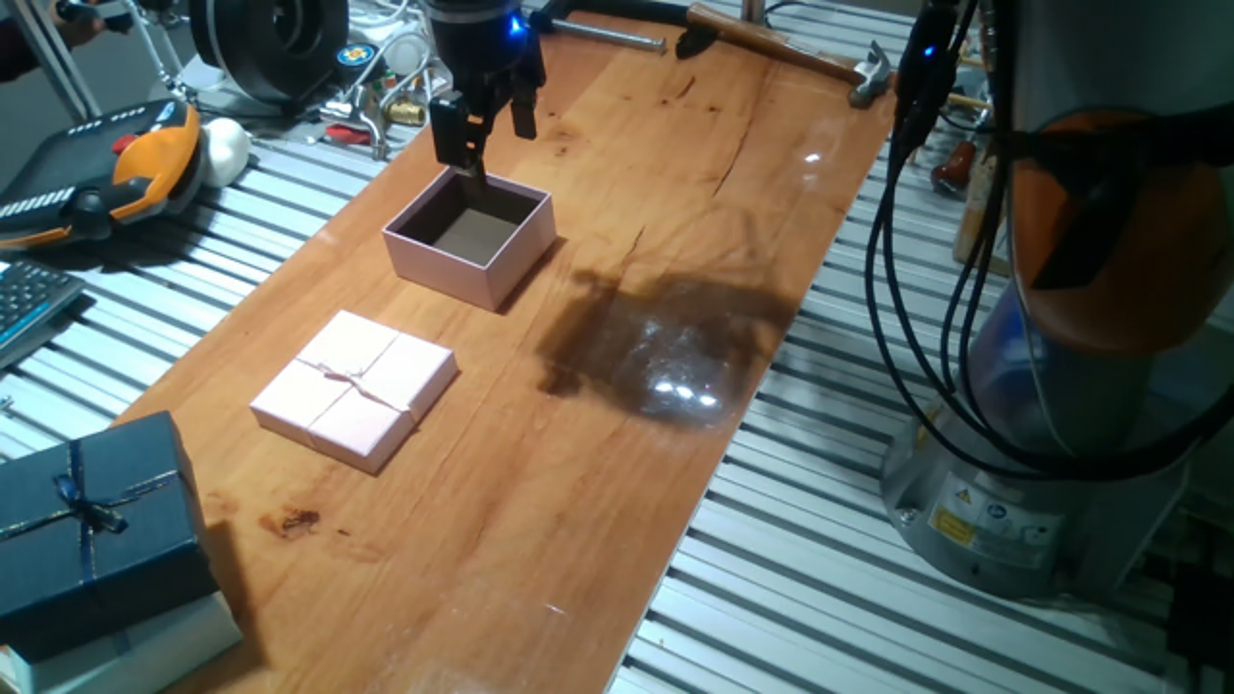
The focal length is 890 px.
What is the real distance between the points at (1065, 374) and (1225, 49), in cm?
19.8
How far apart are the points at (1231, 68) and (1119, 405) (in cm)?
27.7
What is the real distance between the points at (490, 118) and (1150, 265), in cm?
51.7
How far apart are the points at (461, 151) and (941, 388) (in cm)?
44.6
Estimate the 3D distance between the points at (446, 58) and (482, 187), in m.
0.121
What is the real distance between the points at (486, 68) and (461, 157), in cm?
7.7
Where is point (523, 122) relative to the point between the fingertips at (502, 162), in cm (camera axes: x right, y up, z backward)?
1.9, 4.1, -1.1
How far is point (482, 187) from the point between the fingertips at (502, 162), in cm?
5.0
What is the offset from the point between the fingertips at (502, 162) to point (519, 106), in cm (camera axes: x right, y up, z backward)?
1.7, 5.3, 0.1
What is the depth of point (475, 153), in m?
0.774
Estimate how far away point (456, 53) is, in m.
0.722
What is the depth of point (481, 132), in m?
0.769
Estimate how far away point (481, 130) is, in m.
0.769
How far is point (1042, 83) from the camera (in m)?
0.485
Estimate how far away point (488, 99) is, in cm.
76.2
